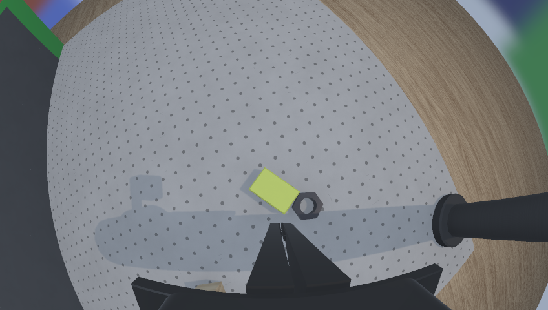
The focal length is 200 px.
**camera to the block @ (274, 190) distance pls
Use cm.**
around 22.8cm

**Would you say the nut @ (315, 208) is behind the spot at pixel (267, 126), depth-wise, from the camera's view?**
nope

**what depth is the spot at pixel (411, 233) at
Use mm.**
around 238mm

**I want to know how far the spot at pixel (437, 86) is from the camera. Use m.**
around 1.196m

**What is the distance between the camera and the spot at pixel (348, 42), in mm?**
around 322mm

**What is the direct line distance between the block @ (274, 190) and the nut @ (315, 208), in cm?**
around 5.5cm

